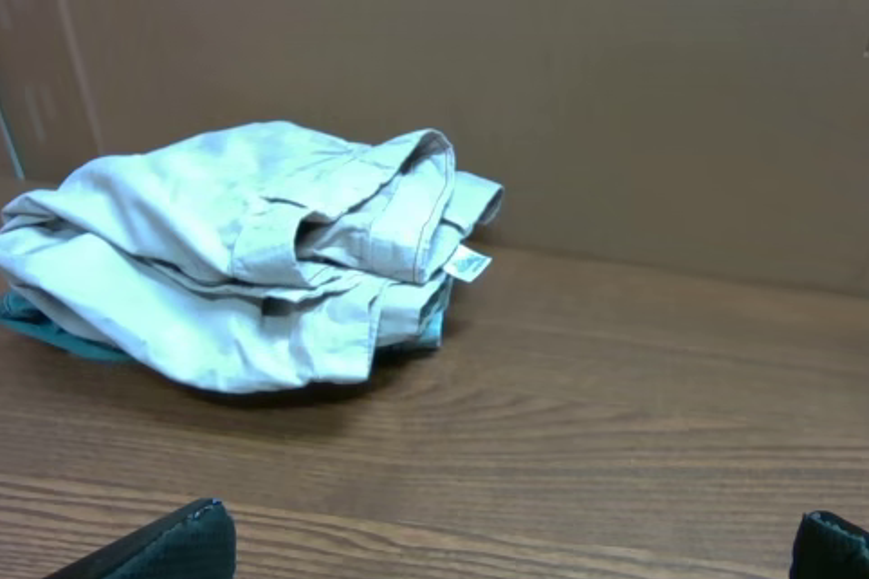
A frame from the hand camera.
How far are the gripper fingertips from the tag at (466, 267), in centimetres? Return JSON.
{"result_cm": 34.5}
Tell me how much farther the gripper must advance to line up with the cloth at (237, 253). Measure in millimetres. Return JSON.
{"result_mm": 244}
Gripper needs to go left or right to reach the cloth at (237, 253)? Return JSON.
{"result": "left"}
